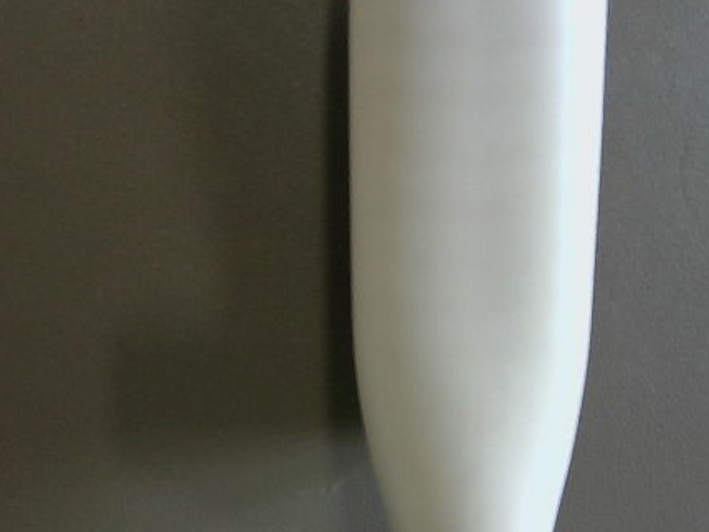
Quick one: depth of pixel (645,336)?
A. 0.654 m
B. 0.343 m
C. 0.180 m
C.
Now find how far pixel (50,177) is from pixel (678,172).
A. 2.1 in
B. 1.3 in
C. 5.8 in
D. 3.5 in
C.
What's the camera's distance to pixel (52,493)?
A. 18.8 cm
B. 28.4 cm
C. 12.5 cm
A.
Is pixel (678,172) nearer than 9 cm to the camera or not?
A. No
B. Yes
A.
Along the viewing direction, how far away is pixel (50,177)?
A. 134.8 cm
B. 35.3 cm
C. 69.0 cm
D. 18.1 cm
D.
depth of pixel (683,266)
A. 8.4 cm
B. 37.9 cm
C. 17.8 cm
C.
